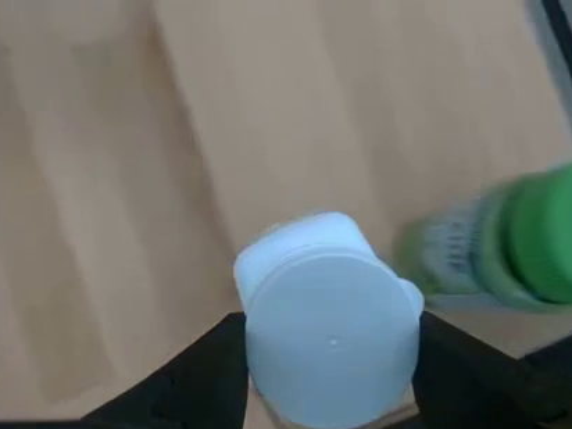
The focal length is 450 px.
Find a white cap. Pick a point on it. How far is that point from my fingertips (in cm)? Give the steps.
Where the fingertips would meet: pixel (326, 329), depth ≈ 10.9 cm
White cap: pixel (331, 307), depth ≈ 9.5 cm
Ahead = object depth − fingertip depth = 9.5 − 10.9 = -1.4 cm
Right of the fingertips ≈ 0.0 cm
Down from the fingertips ≈ -0.7 cm
Total distance = √(ahead² + right² + down²) = √((-1.4)² + 0.0² + (-0.7)²) = 1.6 cm
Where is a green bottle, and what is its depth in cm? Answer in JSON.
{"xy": [562, 242], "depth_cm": 12.8}
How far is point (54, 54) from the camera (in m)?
0.337
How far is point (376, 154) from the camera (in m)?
0.222
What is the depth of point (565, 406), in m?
0.061
